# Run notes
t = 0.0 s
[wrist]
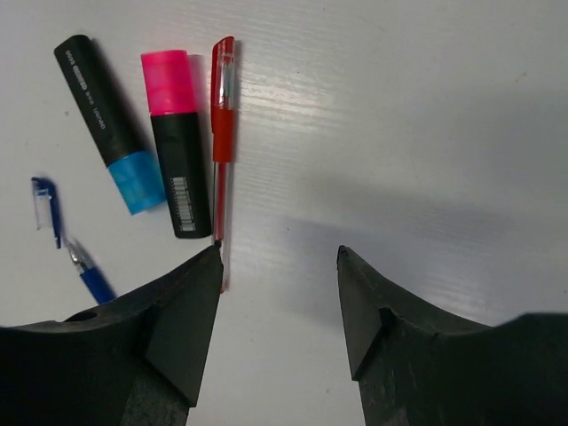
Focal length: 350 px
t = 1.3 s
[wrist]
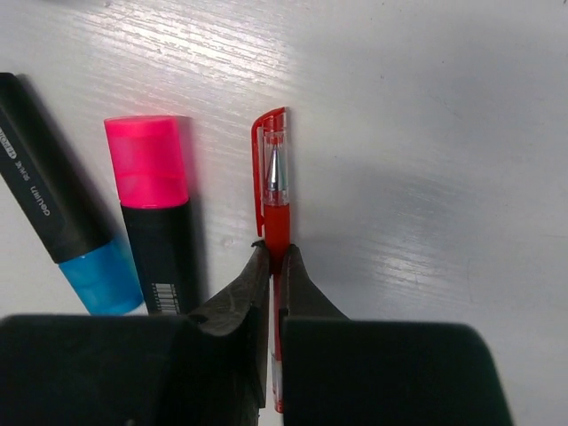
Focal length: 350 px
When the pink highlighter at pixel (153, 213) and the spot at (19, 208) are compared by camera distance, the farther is the spot at (19, 208).
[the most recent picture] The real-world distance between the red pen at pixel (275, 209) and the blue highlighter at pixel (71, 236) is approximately 3 inches.
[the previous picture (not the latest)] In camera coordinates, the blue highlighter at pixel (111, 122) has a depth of 8 inches.
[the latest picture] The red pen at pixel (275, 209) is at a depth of 5 inches.
